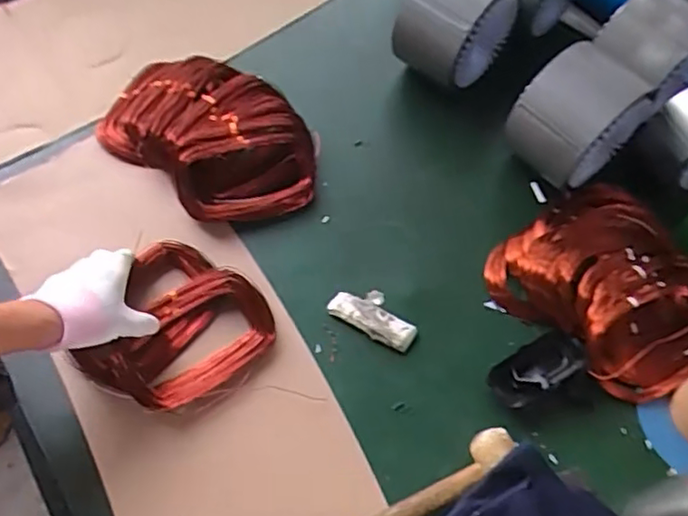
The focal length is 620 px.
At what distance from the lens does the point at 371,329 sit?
2.375 feet

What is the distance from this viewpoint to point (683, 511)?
55.2 centimetres

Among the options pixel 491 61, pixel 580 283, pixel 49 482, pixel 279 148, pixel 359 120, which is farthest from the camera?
pixel 359 120

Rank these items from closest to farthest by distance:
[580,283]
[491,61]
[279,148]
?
[580,283]
[279,148]
[491,61]

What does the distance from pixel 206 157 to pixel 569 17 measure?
0.619m

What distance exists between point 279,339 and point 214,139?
0.893 feet

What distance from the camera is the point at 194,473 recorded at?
0.655 metres

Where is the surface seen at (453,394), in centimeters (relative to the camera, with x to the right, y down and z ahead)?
(12.1, 15.1, 68.6)

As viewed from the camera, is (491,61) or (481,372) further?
(491,61)

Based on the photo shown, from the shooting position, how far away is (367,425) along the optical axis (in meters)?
0.678

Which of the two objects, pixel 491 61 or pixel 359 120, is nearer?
pixel 491 61

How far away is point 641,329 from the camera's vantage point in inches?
29.13

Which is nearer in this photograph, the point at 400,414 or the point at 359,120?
the point at 400,414

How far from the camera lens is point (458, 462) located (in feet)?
2.118

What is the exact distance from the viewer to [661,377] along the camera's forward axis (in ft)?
2.313

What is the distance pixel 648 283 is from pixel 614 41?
312 mm

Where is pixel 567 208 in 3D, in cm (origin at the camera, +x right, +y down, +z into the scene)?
(29.0, -6.4, 80.7)

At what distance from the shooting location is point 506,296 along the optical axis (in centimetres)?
77.2

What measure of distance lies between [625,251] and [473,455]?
317 mm

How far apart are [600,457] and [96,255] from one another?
595mm

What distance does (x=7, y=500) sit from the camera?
1223 millimetres

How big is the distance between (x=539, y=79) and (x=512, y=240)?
20.0 cm

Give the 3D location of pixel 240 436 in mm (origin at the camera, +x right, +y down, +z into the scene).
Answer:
(-111, 192, 666)
